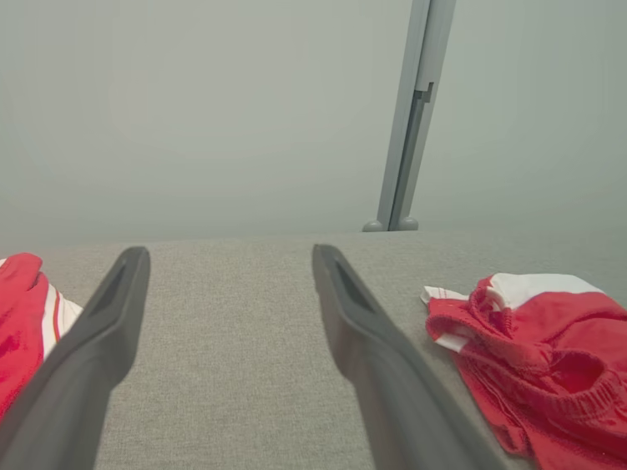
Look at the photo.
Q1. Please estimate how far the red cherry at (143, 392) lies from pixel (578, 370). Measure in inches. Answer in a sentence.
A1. I don't see any red cherry in this image.

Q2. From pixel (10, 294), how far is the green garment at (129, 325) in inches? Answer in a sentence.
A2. The camera can't see the green garment from here.

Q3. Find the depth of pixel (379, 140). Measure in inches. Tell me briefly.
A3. Depth: 30.2 inches.

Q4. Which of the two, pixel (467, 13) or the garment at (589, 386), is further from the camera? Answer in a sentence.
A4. It would be pixel (467, 13).

